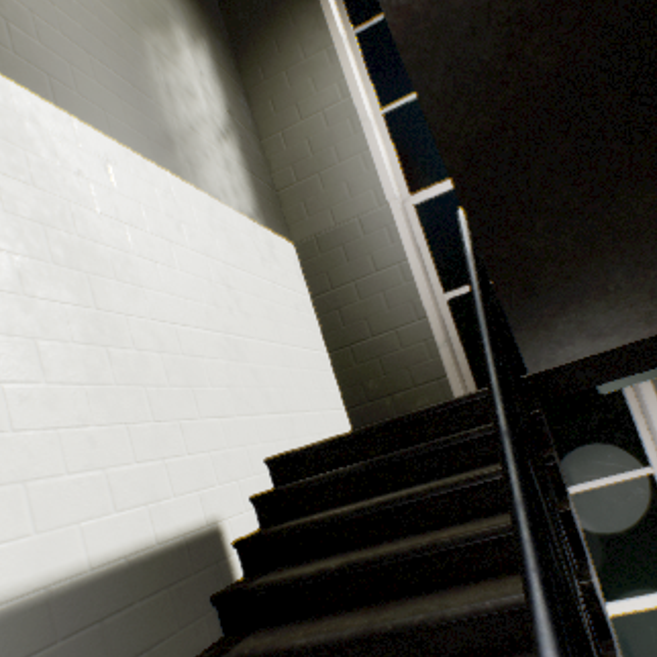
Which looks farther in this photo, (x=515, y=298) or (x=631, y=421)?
(x=631, y=421)

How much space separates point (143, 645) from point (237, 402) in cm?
156

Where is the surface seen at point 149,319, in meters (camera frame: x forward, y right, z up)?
(3.07, -0.85, 0.04)

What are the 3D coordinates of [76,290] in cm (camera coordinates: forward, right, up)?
(262, -103, 15)

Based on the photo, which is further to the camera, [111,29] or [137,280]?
[111,29]

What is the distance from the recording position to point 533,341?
299cm

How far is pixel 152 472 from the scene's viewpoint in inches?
104

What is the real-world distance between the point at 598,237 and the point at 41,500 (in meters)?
2.19

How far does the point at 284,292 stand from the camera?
5042 mm

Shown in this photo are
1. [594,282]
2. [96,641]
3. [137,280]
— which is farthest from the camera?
[137,280]

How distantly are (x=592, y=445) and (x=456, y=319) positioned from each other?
4.65 feet

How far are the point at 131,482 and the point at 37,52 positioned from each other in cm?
201

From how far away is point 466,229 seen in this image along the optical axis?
316cm

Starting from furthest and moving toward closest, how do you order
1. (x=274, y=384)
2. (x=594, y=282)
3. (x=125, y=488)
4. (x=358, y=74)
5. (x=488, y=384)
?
(x=358, y=74) → (x=274, y=384) → (x=594, y=282) → (x=125, y=488) → (x=488, y=384)

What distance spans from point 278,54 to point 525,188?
4.27 m

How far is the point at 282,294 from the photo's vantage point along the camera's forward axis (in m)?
4.98

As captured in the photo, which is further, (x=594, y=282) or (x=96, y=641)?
(x=594, y=282)

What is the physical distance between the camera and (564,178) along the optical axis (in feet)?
7.53

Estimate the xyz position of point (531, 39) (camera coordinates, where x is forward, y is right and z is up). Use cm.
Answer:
(191, 56, 80)

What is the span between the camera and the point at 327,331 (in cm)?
554

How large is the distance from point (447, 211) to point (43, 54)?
3376 mm

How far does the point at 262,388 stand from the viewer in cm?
400

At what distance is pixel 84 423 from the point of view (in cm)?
237
